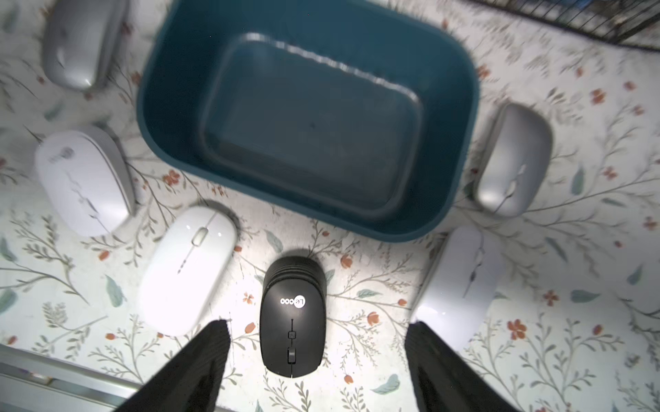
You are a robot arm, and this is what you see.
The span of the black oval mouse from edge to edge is 5cm.
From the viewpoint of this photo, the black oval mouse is 18cm away.
